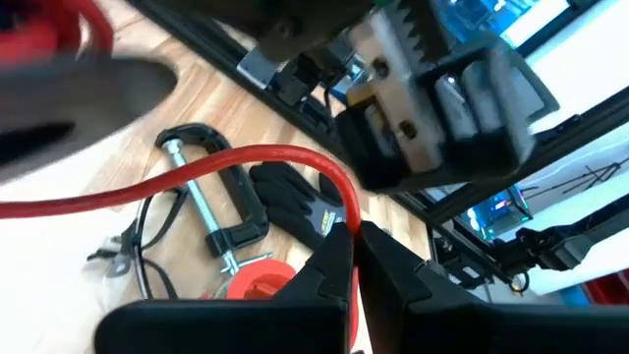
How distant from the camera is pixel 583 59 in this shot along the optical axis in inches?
102.18

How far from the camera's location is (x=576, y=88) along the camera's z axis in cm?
257.2

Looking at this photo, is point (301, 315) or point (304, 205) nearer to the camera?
point (301, 315)

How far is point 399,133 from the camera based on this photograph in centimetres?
10.0

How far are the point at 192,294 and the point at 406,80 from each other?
0.821 ft

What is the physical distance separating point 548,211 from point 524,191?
0.272 metres

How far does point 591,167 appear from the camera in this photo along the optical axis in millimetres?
3040

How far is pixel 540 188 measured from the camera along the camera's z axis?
3.023 metres

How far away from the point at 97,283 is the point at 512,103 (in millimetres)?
272

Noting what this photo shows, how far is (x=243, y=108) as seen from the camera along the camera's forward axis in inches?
17.63

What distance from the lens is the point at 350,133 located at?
0.119 meters

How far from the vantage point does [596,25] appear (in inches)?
102.40

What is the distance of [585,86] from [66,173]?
3366 mm

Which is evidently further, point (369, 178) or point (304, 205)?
point (304, 205)

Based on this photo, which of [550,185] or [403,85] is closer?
[403,85]

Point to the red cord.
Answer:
(238,155)

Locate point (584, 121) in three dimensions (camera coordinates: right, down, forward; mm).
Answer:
(382, -84, 451)

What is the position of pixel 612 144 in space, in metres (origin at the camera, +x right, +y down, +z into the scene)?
(2.742, -0.335, 2.923)
